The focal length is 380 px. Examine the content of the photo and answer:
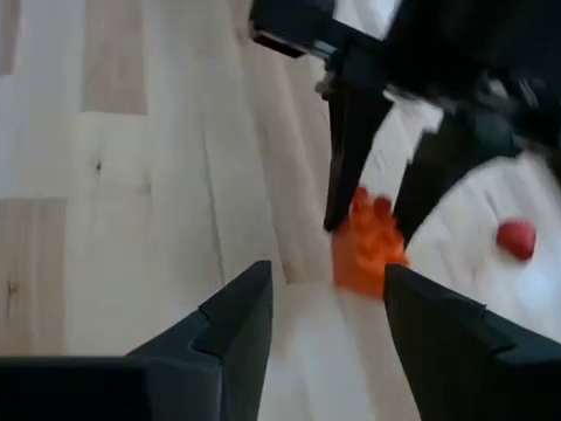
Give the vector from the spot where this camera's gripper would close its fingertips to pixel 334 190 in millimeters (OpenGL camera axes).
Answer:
(14, 30, -94)

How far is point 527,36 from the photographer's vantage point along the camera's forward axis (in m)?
0.122

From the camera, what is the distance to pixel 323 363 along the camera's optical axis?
0.254 metres

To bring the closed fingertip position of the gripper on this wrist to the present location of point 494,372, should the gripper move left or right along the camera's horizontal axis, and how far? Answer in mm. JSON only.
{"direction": "right", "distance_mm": 17}

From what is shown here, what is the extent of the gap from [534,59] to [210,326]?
0.447 ft

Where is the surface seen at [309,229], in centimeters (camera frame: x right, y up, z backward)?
(2.3, -1.5, -30.2)

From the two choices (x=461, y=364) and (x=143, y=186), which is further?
(x=143, y=186)

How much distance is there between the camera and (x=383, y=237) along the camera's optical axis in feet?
0.648

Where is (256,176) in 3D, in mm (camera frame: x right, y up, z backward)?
(-19, 28, -309)

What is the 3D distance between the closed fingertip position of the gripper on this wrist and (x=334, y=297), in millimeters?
180

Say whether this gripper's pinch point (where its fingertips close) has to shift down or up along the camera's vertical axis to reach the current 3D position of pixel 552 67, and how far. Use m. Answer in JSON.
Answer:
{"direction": "up", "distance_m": 0.069}

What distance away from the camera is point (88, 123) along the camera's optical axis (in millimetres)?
281

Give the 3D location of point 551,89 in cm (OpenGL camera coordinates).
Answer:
(9.7, 4.4, -13.1)

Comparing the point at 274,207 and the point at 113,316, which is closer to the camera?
the point at 113,316

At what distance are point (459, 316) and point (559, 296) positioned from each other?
0.391 meters

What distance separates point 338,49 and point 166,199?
6.43 inches

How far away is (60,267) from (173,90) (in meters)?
0.169

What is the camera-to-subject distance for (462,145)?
187mm

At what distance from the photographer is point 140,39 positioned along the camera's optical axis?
337mm

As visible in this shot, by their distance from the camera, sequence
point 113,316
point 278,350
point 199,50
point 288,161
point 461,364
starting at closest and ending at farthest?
point 461,364
point 113,316
point 278,350
point 288,161
point 199,50

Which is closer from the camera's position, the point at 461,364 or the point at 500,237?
the point at 461,364

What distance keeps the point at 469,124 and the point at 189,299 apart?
0.192 m

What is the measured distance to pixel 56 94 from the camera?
284 mm

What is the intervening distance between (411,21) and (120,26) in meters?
0.271

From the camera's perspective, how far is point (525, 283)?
14.04 inches

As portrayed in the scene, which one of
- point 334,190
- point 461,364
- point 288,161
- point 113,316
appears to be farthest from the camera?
point 288,161

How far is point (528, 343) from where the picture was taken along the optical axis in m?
0.060
